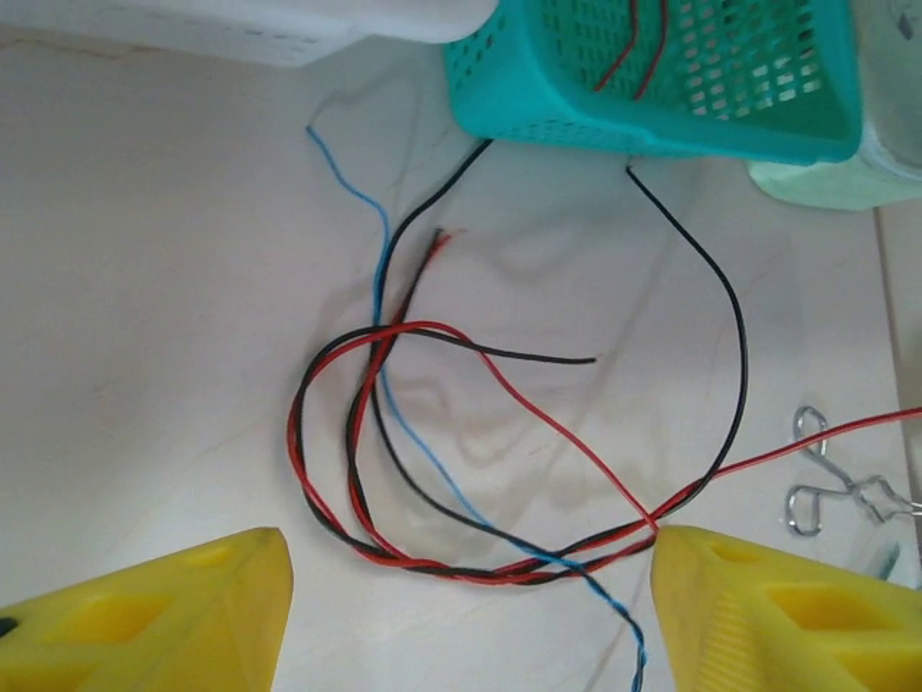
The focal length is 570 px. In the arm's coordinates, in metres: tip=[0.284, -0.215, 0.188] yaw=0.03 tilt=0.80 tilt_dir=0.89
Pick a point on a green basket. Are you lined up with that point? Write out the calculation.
Green basket: pixel (757, 75)
Spot straight below the gripper: (243, 476)
Gap right in the picture ~ 0.294 m
Gap up in the picture ~ 0.241 m
Picture right, in the arm's axes = (cos(yaw), sin(yaw)) = (cos(0.03), sin(0.03)) = (1.000, 0.030)
Picture up, in the arm's axes = (-sin(yaw), cos(yaw)) = (-0.030, 1.000)
Move = gap right * picture right + gap up * picture up = 0.294 * (1.000, 0.030) + 0.241 * (-0.030, 1.000) = (0.287, 0.250) m
New position = tip + move = (0.284, -0.215) + (0.287, 0.250) = (0.571, 0.035) m
Distance to move = sqrt(0.287**2 + 0.250**2) = 0.381 m
Lined up (within 0.02 m)? 0.381 >= 0.02, so no
